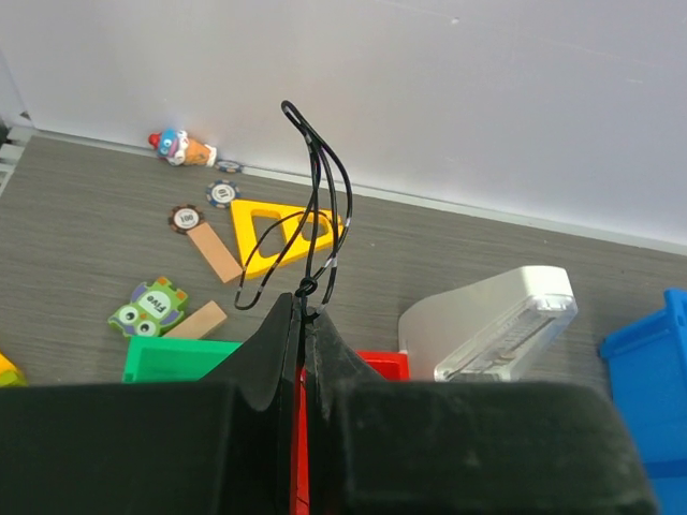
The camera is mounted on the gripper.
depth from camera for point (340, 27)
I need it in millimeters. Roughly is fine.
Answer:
429 millimeters.
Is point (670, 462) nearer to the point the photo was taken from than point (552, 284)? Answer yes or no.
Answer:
No.
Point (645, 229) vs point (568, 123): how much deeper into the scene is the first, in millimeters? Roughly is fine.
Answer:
158 millimeters.
